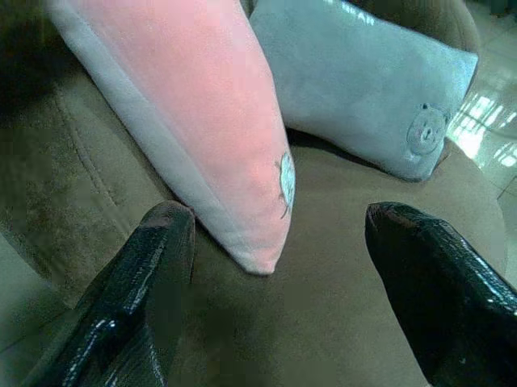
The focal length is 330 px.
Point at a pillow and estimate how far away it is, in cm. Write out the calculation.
Position in the image: (365, 84)
Edges: (324, 137), (373, 16)
Apparent size = sqrt((373 - 324)**2 + (137 - 16)**2) = 131 px
True size ~ 19.5 cm
Depth = focal length * true size / apparent size = 330 * 19.5 / 131 = 49.1 cm
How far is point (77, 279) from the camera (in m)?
0.282
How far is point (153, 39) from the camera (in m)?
0.255
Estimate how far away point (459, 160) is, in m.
0.629
